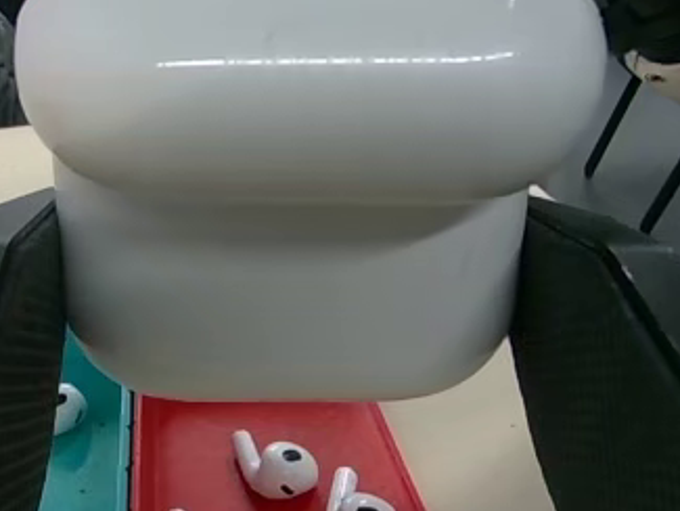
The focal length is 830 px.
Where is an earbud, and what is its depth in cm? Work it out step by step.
Position in the image: (283, 472)
Edge pixels: (237, 459), (316, 480)
Size in pixels = sqrt((316 - 237)**2 + (480 - 459)**2) = 82 px
True size ~ 2.6 cm
Depth = focal length * true size / size in pixels = 830 * 2.6 / 82 = 26.3 cm
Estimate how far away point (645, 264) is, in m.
0.07
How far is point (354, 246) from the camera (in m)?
0.09
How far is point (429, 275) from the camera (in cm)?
8.5
